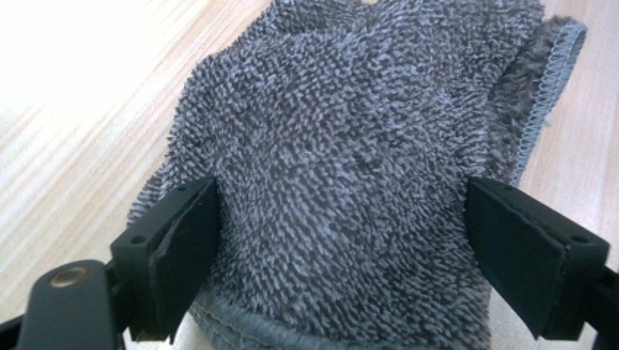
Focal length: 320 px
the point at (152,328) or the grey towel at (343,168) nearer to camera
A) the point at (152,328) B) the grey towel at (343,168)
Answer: A
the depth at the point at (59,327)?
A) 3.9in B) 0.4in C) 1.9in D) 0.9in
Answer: C
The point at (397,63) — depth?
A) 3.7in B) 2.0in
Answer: A
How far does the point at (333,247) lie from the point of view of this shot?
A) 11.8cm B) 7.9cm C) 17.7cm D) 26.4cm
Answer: B
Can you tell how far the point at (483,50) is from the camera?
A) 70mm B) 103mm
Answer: B
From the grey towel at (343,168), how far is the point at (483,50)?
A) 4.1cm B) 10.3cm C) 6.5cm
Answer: C
